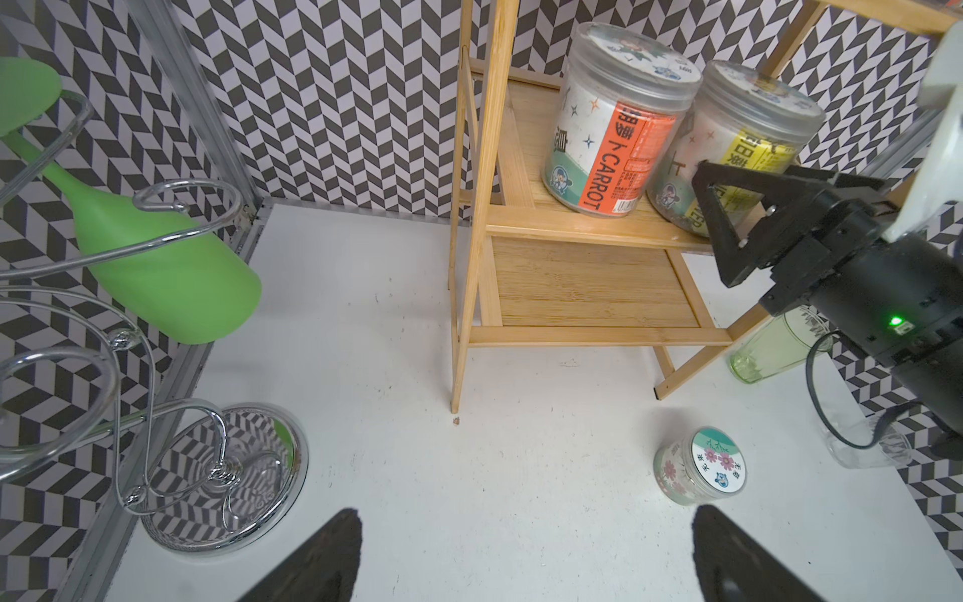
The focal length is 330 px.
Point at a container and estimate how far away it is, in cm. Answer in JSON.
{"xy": [630, 84], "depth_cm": 18.7}
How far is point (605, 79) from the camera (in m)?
0.19
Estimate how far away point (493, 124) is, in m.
0.17
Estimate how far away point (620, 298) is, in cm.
40.7
